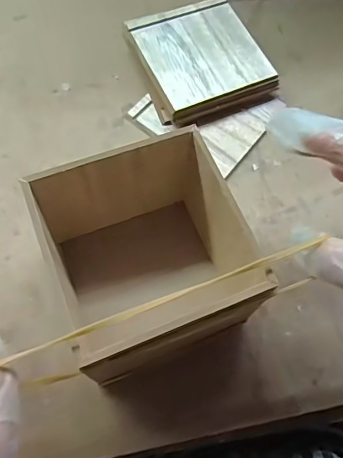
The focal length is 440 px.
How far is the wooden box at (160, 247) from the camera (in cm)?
29.1
